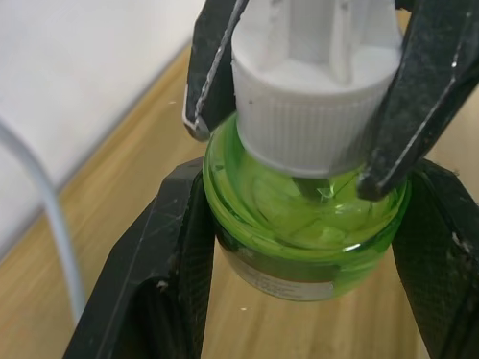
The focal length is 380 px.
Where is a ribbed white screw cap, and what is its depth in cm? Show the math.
Pixel: (318, 120)
Opposite edges: (232, 40), (400, 40)
Span in pixels = 400 - 232 = 168 px
Physical span ≈ 2.4 cm
Distance = focal length * physical span / span in pixels = 380 * 2.4 / 168 = 5.4 cm
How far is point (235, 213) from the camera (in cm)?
6.8
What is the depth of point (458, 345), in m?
0.062
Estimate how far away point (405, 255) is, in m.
0.078
